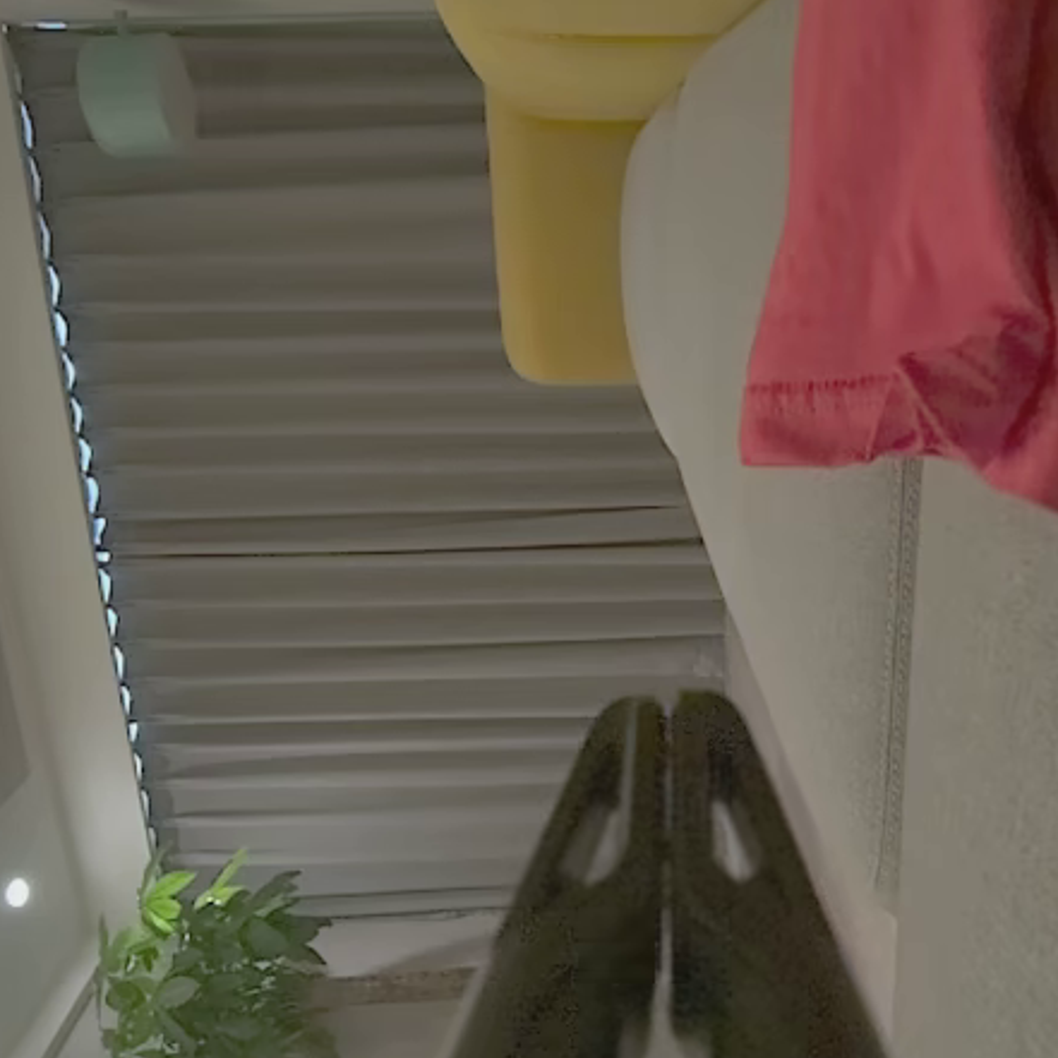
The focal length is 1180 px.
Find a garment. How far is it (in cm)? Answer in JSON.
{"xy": [948, 346], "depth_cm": 17.3}
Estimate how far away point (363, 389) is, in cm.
364.9
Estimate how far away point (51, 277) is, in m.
3.472
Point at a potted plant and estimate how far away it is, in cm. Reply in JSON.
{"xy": [212, 965], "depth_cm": 337.5}
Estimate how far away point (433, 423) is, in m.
3.698
